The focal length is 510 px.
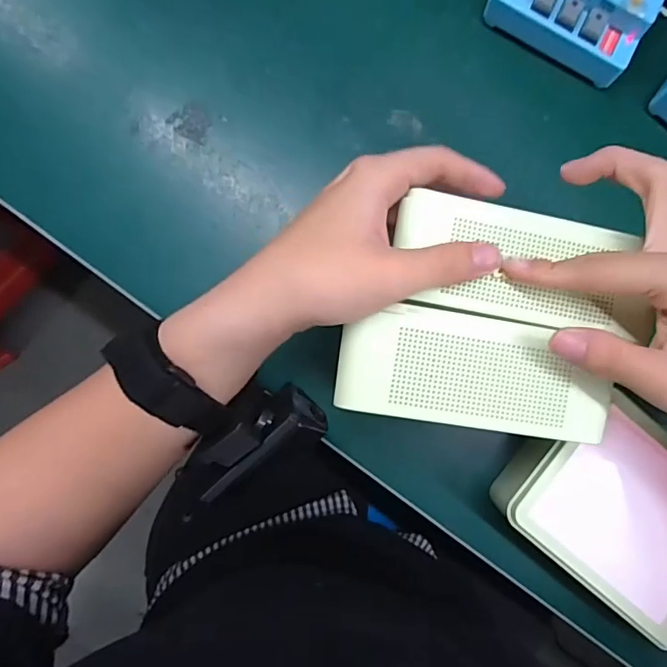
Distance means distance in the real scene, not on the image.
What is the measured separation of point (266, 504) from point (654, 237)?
432 millimetres

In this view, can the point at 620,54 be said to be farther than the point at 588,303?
Yes

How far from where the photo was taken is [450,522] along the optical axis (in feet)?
1.10

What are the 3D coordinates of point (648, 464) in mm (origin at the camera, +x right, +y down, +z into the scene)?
(191, 80, 278)

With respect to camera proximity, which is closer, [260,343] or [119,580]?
[260,343]

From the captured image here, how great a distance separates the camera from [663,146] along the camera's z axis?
1.177 ft

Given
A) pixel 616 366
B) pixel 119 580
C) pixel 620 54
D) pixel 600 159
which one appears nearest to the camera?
pixel 616 366

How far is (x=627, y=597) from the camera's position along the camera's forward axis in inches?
10.74

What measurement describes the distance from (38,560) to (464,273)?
0.25 m

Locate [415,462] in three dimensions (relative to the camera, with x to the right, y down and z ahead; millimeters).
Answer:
(58, 91, 345)

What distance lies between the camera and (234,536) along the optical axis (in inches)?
18.45

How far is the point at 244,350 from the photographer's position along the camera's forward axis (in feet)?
0.79

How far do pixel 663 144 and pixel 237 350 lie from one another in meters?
0.35

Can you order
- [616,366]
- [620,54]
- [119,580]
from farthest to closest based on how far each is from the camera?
[119,580]
[620,54]
[616,366]

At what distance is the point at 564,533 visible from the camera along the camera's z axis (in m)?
0.28

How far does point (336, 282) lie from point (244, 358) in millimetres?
59

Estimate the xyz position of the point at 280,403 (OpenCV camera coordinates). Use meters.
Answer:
(-0.025, 0.037, 0.262)

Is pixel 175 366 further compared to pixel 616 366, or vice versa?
pixel 175 366

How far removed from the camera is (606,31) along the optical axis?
0.32m

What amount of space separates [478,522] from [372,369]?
0.17m

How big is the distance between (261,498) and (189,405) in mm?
306

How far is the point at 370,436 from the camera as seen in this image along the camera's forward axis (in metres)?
0.35

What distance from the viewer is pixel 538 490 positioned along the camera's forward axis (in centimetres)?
27.7
